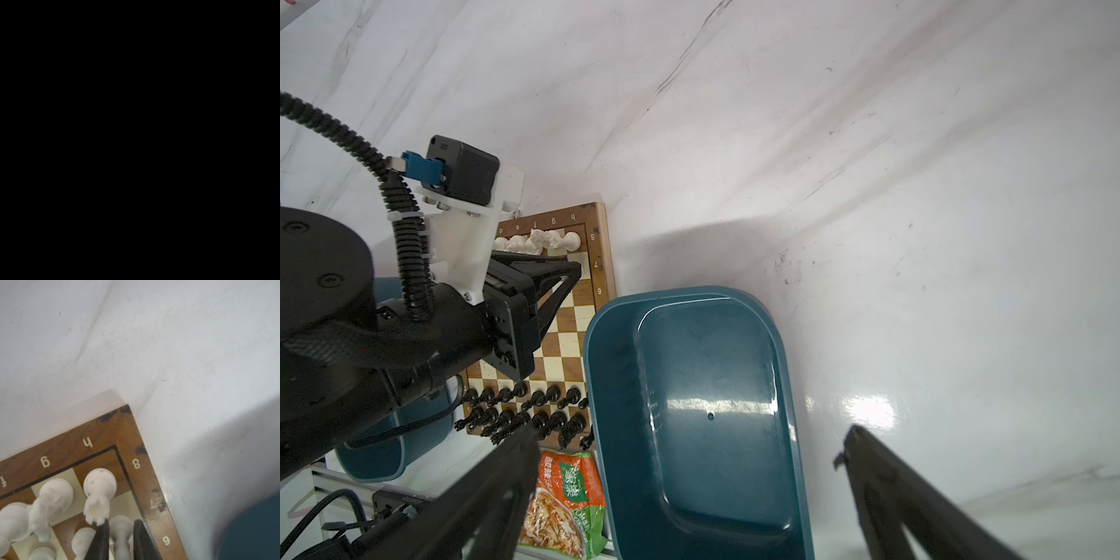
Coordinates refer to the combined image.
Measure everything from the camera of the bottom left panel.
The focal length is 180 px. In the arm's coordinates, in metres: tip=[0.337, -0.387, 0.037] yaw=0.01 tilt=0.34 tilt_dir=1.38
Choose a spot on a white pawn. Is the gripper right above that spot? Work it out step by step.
White pawn: pixel (120, 536)
Going straight down, the gripper lands at: (120, 532)
Error right in the image ≈ -0.001 m
Error up in the image ≈ 0.005 m (measured parallel to the ground, though from here the point appears below the landing spot)
Image right, in the arm's axes = (cos(yaw), sin(yaw)) = (cos(0.01), sin(0.01)) = (1.000, 0.010)
Image up, in the arm's axes = (-sin(yaw), cos(yaw)) = (-0.010, 1.000)
Move = error right * image right + error up * image up = -0.001 * (1.000, 0.010) + 0.005 * (-0.010, 1.000) = (-0.001, 0.005) m
New position = tip + move = (0.337, -0.387) + (-0.001, 0.005) = (0.336, -0.382) m
Distance to move = sqrt((-0.001)^2 + 0.005^2) = 0.005 m
Lined up (within 0.02 m)? 0.005 < 0.02, so yes
